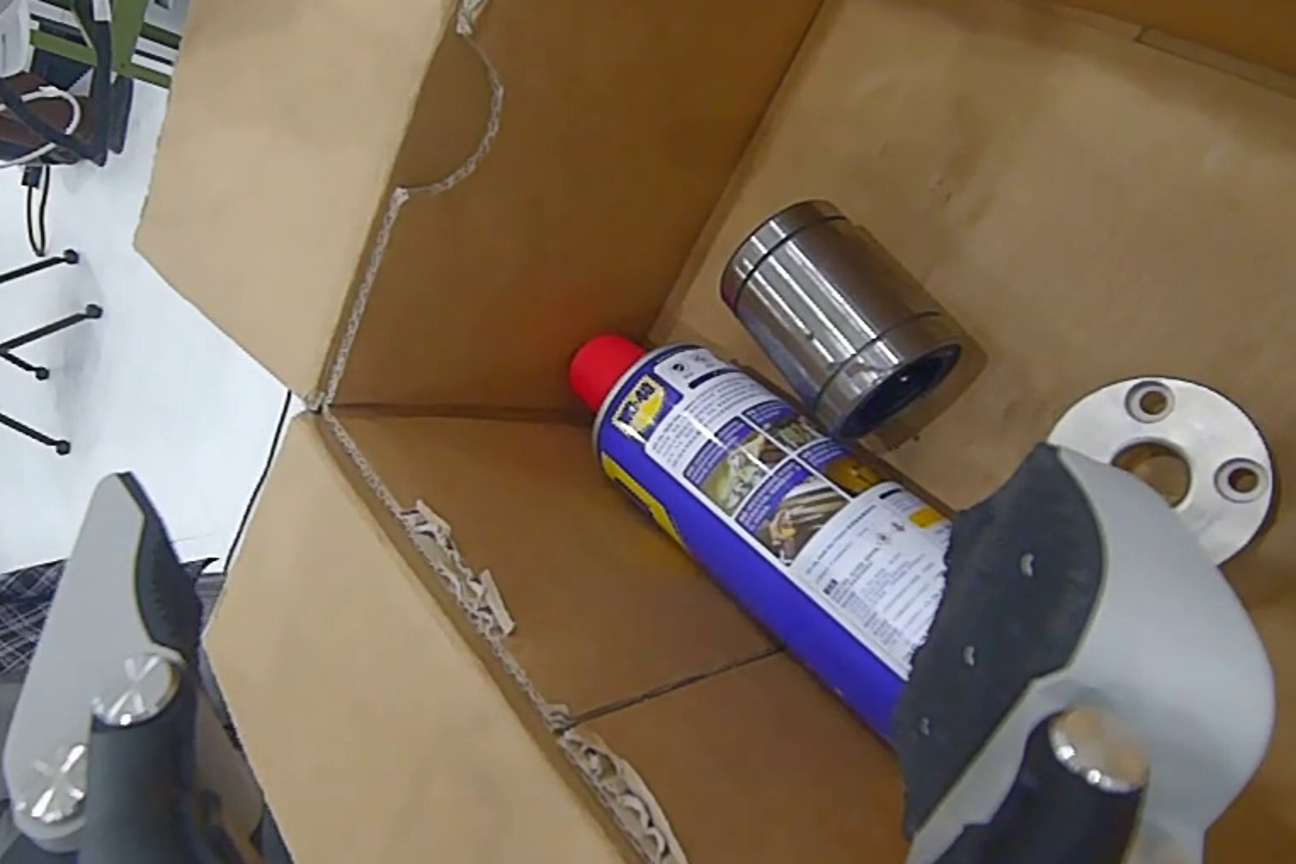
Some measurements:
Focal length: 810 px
Prompt: If the short metal cylinder @ (846, 322) started tipping sideways toward the round metal flange, which side of the short metal cylinder @ (846, 322), left or right as the camera sees it, would need a brace?
Response: right

Prompt: A person stands opposite the camera, facing it. Is 'reach right from the short metal cylinder @ (846, 322)' the right advice for getting the round metal flange?
Response: no

